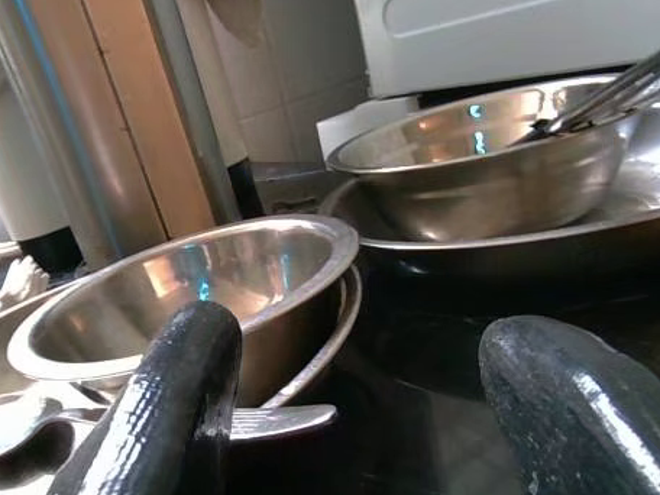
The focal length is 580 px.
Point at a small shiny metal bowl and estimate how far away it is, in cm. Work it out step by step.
Position in the image: (443, 178)
Edges: (370, 192), (628, 138)
Size in pixels = √((628 - 370)² + (192 - 138)²) = 264 px
Actual size ≈ 10.4 cm
Depth = focal length × actual size / size in pixels = 580 × 10.4 / 264 = 22.8 cm
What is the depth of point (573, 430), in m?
0.069
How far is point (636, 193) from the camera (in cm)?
26.1
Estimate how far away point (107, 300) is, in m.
0.234
